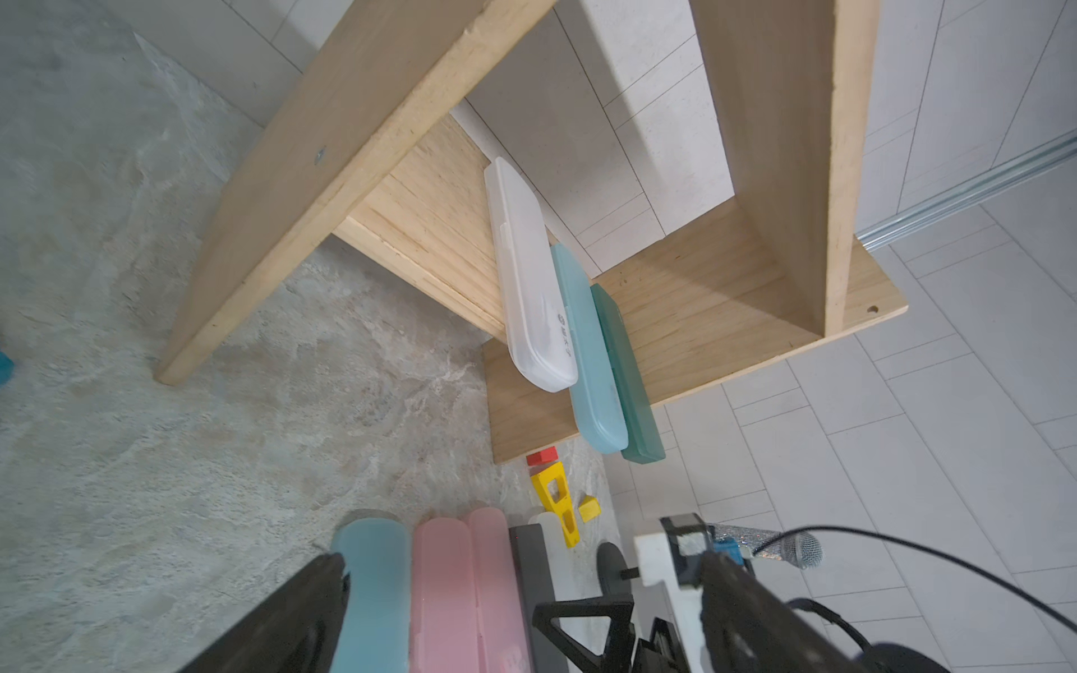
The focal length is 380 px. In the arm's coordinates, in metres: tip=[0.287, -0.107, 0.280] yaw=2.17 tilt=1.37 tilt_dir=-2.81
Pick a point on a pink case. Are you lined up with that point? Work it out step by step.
Pink case: at (502, 636)
Spot straight below the gripper: (142, 664)
Gap right in the picture ≈ 0.310 m
Gap up in the picture ≈ 0.051 m
Picture right, in the arm's axes = (cos(yaw), sin(yaw)) = (cos(2.17), sin(2.17)) = (-0.564, 0.826)
Picture up, in the arm's axes = (-sin(yaw), cos(yaw)) = (-0.826, -0.564)
Move = gap right × picture right + gap up × picture up = 0.310 × (-0.564, 0.826) + 0.051 × (-0.826, -0.564) = (-0.217, 0.227) m
Target = tip + move = (0.287, -0.107) + (-0.217, 0.227) = (0.070, 0.120) m
Length of the move = √((-0.217)² + 0.227²) = 0.314 m
Lined up (within 0.02 m)? 0.314 ≥ 0.02, so no
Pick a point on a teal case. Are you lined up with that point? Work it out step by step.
Teal case: at (596, 402)
Spot straight below the gripper: (142, 664)
Gap right in the picture ≈ 0.150 m
Gap up in the picture ≈ 0.156 m
Picture right, in the arm's axes = (cos(yaw), sin(yaw)) = (cos(2.17), sin(2.17)) = (-0.564, 0.826)
Picture up, in the arm's axes = (-sin(yaw), cos(yaw)) = (-0.826, -0.564)
Move = gap right × picture right + gap up × picture up = 0.150 × (-0.564, 0.826) + 0.156 × (-0.826, -0.564) = (-0.213, 0.036) m
Target = tip + move = (0.287, -0.107) + (-0.213, 0.036) = (0.074, -0.071) m
Length of the move = √((-0.213)² + 0.036²) = 0.216 m
Lined up (within 0.02 m)? 0.216 ≥ 0.02, so no
